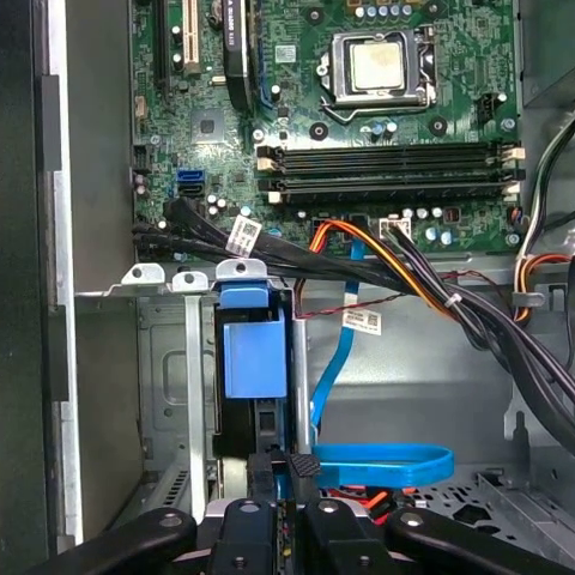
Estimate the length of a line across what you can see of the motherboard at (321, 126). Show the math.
Actual span ≈ 24.4 cm
Endpoints: (134, 126), (516, 126)
Apparent span = 516 − 134 = 382 px
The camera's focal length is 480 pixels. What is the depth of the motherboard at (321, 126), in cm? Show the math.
Depth = focal length × actual span / apparent span = 480 × 24.4 / 382 = 30.7 cm
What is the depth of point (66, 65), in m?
0.159
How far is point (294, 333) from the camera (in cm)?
17.5
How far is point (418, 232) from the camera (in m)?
0.298
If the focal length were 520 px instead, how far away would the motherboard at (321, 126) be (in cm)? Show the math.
Depth = focal length × actual span / apparent span = 520 × 24.4 / 382 = 33.2 cm
